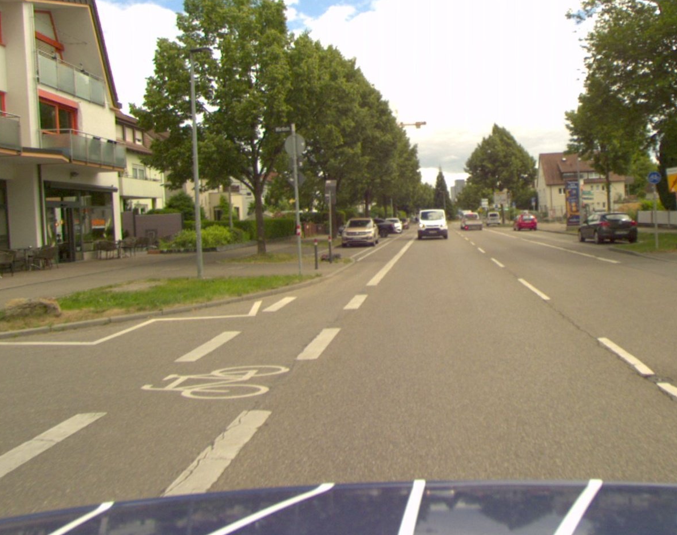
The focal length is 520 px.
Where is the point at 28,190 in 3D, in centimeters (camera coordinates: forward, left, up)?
(1997, 1045, 281)

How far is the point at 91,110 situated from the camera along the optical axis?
23.4 m

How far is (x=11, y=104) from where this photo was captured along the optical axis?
1968 centimetres

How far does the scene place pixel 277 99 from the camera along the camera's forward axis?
17.6 m

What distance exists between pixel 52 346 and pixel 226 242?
18.5 metres

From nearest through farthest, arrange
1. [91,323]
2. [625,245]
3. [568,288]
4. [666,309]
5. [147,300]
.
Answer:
[666,309] < [91,323] < [568,288] < [147,300] < [625,245]

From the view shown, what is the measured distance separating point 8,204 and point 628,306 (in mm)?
20171

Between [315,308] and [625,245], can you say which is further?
[625,245]

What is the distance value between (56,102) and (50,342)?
51.7 ft

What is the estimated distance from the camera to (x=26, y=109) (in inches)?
775

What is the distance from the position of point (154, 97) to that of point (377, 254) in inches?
417

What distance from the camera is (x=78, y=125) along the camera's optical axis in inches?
891

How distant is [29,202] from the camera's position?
2002 cm

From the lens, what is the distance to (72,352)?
7900mm

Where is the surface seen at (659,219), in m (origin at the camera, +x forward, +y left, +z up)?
(29.87, -20.39, 2.96)

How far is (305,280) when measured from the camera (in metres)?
13.8

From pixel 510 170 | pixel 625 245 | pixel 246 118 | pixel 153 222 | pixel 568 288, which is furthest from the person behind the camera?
pixel 510 170

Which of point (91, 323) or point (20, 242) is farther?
point (20, 242)

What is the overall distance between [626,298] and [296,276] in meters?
8.99

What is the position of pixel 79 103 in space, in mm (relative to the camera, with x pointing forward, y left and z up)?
(20834, 9371, 6211)

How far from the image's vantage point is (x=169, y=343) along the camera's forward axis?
8041mm

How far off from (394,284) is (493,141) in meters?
53.8

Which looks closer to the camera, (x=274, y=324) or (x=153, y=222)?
(x=274, y=324)
